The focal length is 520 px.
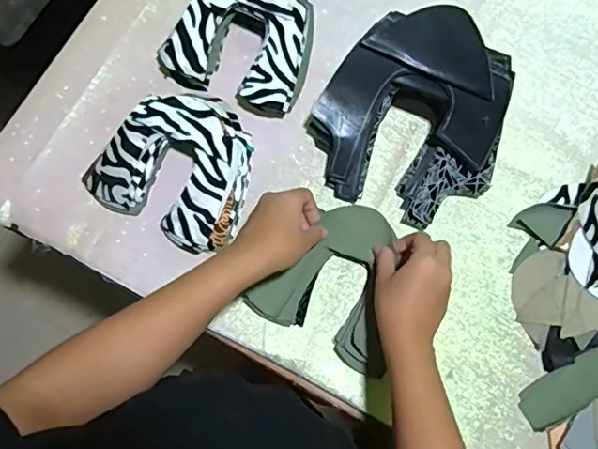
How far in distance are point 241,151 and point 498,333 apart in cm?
33.8

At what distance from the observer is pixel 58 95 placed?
61.6 centimetres

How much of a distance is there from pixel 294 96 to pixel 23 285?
3.515 feet

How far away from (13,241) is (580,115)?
1.312 metres

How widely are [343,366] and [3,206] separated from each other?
0.416 m

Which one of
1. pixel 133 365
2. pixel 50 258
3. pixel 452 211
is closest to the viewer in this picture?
pixel 133 365

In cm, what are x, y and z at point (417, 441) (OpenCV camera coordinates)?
(8.9, 16.4, 39.6)

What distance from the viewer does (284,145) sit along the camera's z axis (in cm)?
60.8

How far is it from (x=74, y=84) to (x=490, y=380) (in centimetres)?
57.7

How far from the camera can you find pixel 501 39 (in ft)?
2.093

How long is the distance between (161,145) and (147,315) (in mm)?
243

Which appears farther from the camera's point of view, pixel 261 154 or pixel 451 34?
pixel 261 154

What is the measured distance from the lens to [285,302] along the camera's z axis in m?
0.552

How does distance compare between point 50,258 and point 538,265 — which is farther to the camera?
point 50,258

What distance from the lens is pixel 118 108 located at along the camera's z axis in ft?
2.047

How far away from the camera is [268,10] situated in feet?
1.933

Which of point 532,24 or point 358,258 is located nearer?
point 358,258

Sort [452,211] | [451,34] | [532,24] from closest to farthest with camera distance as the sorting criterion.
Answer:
[451,34] < [452,211] < [532,24]

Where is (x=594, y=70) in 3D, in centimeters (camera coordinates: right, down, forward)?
(35.3, -18.3, 62.7)

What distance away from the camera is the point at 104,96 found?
2.052ft

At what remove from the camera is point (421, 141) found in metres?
0.613

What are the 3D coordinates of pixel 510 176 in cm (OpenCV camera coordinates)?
(23.9, -5.5, 59.4)

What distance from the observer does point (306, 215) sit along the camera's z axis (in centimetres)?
55.5
